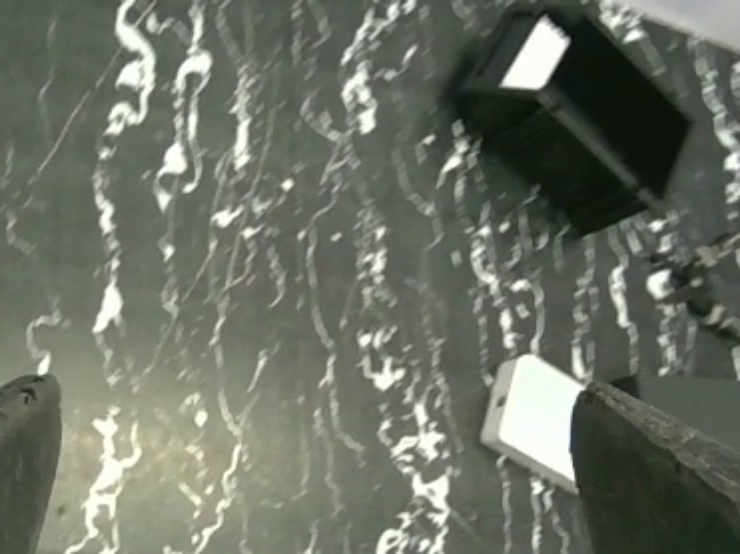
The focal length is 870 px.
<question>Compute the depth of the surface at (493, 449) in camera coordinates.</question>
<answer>about 61.7 centimeters</answer>
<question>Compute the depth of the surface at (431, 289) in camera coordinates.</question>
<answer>about 63.2 centimeters</answer>
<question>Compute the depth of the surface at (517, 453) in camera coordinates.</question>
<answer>about 61.3 centimeters</answer>
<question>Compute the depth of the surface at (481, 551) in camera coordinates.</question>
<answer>about 59.0 centimeters</answer>
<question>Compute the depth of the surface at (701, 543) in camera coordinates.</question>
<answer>about 10.1 centimeters</answer>
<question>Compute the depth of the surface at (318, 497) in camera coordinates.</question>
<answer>about 53.6 centimeters</answer>
